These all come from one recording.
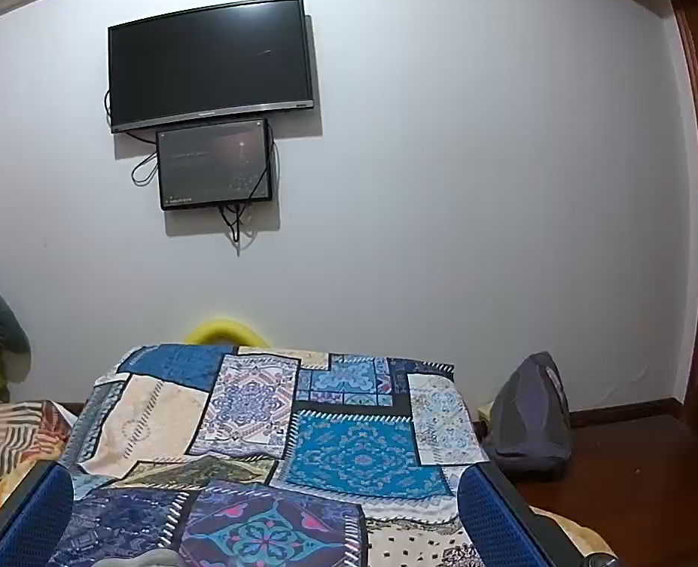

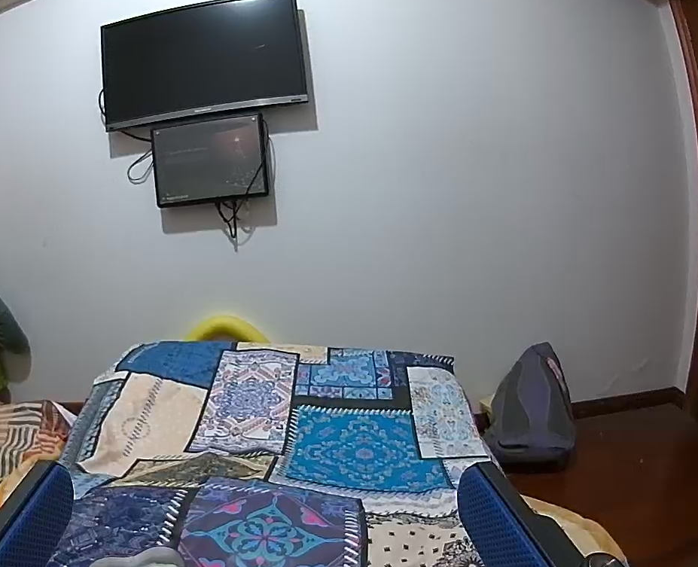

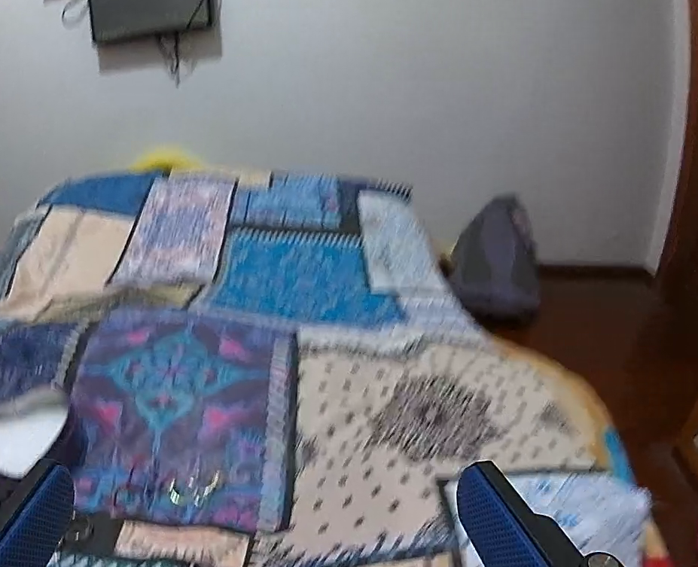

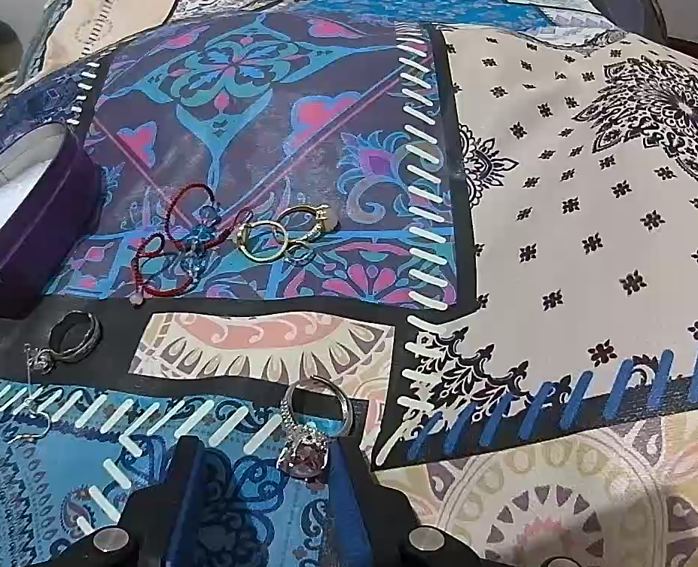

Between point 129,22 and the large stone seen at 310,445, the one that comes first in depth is the large stone seen at 310,445.
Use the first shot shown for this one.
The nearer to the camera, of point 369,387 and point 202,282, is point 369,387.
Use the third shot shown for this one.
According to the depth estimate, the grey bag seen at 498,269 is 148 centimetres from the camera.
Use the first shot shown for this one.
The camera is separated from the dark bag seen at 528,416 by 150 centimetres.
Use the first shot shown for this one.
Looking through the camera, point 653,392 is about 185 centimetres away.
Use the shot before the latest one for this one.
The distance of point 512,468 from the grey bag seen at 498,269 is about 128 centimetres.
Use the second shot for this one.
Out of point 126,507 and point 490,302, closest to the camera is point 126,507.
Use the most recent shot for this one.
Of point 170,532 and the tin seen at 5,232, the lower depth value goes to point 170,532.
